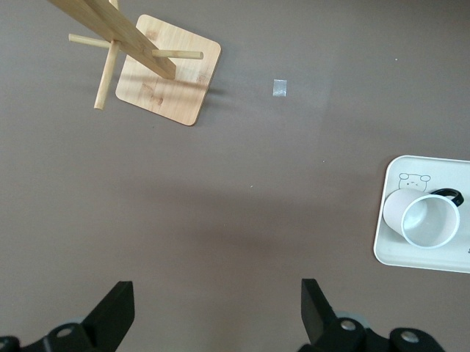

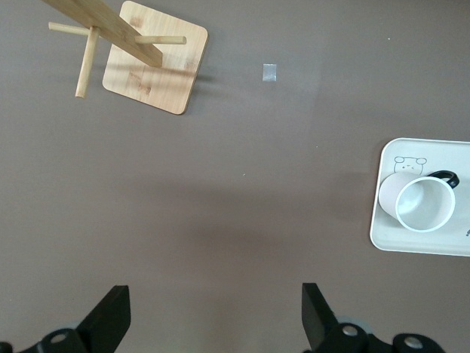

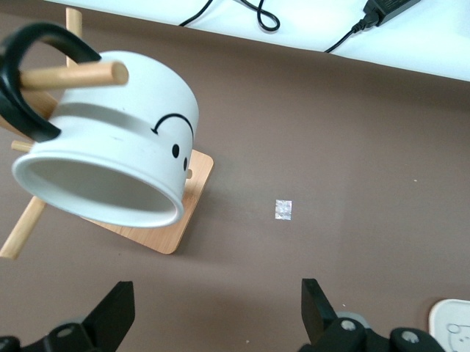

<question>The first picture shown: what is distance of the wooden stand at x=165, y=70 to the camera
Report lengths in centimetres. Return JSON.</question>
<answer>{"estimate_cm": 46.8}</answer>
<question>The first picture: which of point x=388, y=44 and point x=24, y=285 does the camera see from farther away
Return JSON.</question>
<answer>{"estimate": "point x=24, y=285"}</answer>
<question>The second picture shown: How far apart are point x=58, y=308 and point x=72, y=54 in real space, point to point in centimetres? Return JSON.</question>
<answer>{"estimate_cm": 52.9}</answer>
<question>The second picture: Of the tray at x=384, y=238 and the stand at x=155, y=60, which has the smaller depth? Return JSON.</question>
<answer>{"estimate": "stand"}</answer>
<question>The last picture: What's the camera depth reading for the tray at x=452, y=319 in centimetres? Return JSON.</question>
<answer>{"estimate_cm": 40.5}</answer>
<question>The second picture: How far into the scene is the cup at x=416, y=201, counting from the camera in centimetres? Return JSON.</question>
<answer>{"estimate_cm": 55.7}</answer>
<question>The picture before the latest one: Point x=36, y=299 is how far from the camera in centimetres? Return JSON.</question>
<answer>{"estimate_cm": 62.9}</answer>
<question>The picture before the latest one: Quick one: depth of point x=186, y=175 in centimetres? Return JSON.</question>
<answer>{"estimate_cm": 56.9}</answer>
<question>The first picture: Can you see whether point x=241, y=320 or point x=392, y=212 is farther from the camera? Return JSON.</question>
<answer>{"estimate": "point x=241, y=320"}</answer>
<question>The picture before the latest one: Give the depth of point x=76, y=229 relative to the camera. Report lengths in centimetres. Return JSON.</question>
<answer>{"estimate_cm": 59.8}</answer>
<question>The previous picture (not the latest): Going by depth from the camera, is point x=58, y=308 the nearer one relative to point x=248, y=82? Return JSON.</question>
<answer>{"estimate": false}</answer>
